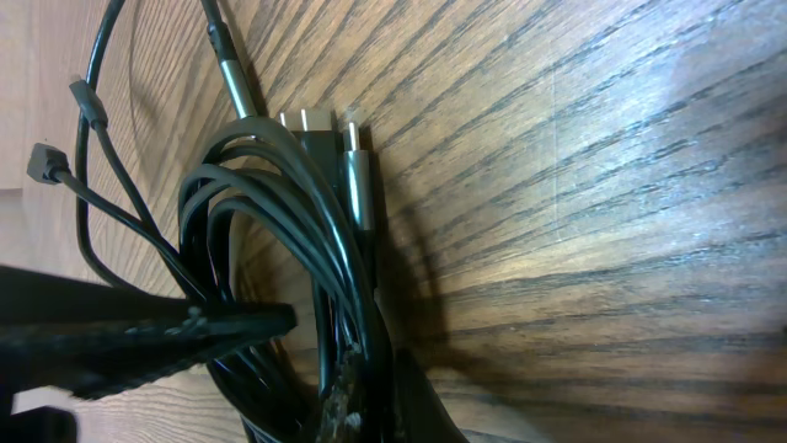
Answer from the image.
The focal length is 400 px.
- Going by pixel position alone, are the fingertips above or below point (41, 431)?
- above
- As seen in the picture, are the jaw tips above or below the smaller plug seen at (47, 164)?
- below
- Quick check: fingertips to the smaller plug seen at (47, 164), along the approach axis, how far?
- roughly 108 mm
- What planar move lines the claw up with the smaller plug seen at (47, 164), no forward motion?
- 163 mm to the left, 17 mm up
